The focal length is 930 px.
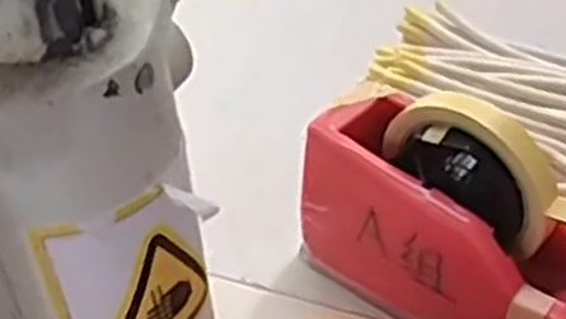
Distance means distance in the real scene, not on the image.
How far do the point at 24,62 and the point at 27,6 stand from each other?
14 mm

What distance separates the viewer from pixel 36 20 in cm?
21.5

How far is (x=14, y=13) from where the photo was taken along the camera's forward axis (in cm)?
21.3

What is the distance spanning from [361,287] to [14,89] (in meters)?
0.328

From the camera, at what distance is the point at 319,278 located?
52.7 centimetres

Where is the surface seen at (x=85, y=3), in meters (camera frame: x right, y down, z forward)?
(-0.046, -0.037, 0.226)

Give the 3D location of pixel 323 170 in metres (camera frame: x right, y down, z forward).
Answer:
(0.022, 0.006, 0.493)

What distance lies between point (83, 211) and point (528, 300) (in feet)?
0.878

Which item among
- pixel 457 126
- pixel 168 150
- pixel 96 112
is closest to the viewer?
pixel 96 112

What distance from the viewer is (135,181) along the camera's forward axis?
23.8cm

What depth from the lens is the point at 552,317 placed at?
0.434m

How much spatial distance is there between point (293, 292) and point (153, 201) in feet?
0.961

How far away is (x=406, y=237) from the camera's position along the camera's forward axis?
462 millimetres

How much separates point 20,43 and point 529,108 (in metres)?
0.439

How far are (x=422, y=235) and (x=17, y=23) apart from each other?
0.280 meters

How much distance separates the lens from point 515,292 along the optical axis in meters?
0.433

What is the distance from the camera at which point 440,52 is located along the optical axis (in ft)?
2.147

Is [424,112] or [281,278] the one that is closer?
[424,112]

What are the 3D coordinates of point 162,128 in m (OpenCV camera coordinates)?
(-0.030, -0.008, 0.239)

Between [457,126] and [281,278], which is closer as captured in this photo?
[457,126]

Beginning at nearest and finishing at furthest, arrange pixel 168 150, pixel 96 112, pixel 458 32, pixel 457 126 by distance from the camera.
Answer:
pixel 96 112
pixel 168 150
pixel 457 126
pixel 458 32

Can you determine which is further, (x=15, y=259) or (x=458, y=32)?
(x=458, y=32)

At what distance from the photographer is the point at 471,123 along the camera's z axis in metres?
0.440
